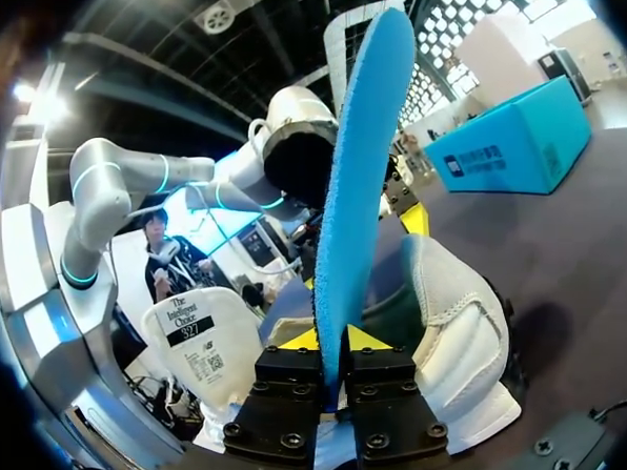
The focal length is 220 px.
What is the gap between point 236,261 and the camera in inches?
148.90

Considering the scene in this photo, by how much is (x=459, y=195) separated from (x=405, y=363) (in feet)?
1.695

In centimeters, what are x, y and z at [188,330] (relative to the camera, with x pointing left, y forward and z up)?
(8.5, 12.2, -6.2)

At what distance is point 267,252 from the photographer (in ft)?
15.339

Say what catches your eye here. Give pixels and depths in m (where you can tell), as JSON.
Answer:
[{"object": "shoe", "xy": [459, 345], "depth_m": 0.066}, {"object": "insole", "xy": [364, 165]}]

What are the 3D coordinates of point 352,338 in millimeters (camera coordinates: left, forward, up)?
(-17, 90, -46)

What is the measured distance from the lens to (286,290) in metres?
0.756

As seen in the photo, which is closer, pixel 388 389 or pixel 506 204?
pixel 388 389

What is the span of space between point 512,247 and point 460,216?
18.9cm

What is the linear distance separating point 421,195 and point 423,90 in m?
7.600

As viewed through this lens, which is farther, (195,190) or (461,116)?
(461,116)

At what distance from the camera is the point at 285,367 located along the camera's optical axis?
0.070 m

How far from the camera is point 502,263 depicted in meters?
0.175

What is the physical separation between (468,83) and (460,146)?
22.570 ft

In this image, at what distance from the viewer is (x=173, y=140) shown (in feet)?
14.976

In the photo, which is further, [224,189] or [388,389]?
[224,189]

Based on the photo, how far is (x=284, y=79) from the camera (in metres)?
5.146

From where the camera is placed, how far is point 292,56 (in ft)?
14.394
